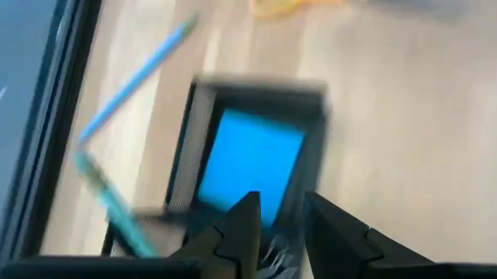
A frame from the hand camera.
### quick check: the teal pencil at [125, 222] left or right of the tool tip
Left

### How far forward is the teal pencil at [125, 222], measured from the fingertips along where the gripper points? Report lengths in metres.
0.04 metres

